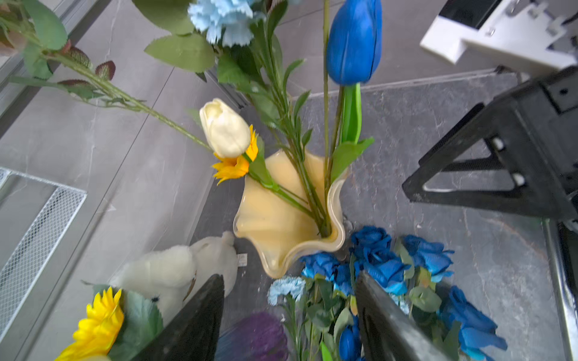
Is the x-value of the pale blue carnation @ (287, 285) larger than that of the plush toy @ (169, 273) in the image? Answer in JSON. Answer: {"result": "yes"}
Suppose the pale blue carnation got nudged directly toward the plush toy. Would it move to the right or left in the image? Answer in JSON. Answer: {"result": "left"}
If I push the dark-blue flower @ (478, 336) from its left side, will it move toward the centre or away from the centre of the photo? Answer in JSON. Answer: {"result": "away from the centre"}
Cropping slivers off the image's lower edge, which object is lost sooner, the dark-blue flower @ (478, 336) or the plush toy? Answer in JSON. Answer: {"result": "the dark-blue flower"}
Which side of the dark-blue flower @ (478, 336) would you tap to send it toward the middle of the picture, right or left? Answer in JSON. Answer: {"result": "right"}
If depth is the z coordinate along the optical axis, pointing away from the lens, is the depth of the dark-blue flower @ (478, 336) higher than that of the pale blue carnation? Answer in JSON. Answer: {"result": "no"}
